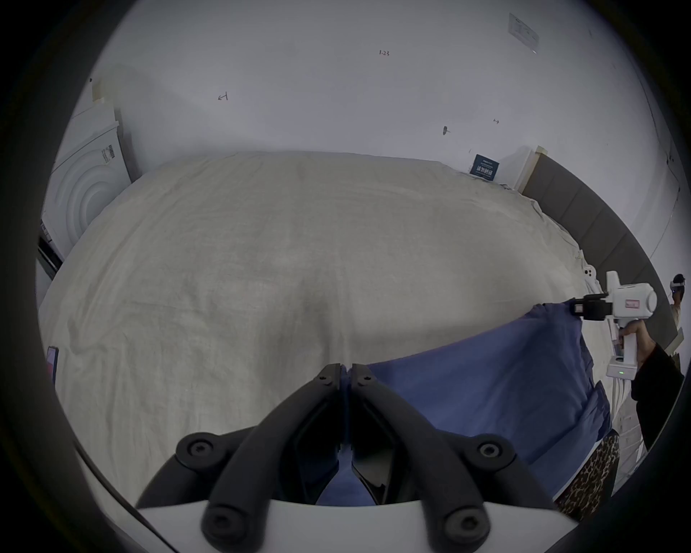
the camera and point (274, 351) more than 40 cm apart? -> nope
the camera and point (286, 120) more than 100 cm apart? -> nope
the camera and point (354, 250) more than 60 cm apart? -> nope
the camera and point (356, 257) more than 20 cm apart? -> yep
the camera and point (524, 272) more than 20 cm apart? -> yep
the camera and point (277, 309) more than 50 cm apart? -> nope
